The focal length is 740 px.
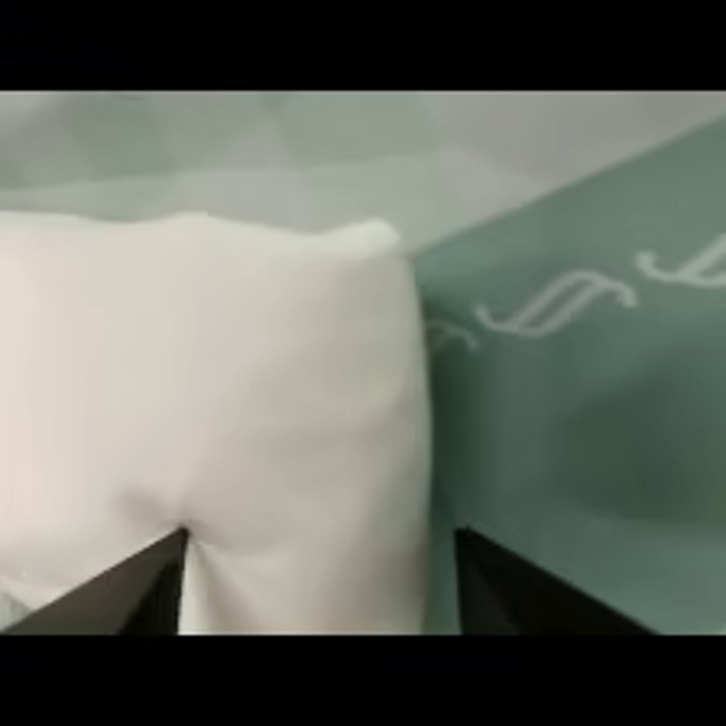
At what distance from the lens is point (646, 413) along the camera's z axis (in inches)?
5.23

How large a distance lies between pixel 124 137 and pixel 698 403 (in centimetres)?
16.3

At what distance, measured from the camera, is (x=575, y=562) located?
0.503ft

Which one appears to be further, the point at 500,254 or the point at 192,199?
the point at 192,199

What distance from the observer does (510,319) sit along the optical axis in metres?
0.146

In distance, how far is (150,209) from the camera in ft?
0.699

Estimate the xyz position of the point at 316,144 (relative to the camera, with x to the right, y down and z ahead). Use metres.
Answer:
(0.000, -0.058, 0.164)

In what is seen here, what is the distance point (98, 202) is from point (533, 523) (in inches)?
6.30

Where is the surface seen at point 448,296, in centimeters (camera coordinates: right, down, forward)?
(2.8, -2.2, 15.4)

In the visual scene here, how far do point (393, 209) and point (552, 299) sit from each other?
0.129ft

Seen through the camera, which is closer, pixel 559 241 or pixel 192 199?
pixel 559 241

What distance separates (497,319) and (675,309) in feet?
0.111

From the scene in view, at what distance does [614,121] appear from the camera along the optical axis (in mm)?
121

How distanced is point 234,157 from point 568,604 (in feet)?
0.416

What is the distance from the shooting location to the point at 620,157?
122 mm

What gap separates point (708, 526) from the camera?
13.1 centimetres

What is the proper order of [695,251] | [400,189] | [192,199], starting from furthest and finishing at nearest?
[192,199] > [400,189] > [695,251]

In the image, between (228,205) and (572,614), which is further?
(228,205)

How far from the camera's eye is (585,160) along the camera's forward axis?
126 mm

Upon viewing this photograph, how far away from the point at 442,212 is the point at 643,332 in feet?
0.148

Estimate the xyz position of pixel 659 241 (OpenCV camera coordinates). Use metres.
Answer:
(0.057, -0.027, 0.122)

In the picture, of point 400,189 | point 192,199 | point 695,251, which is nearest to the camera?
point 695,251

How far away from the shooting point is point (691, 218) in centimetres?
11.8
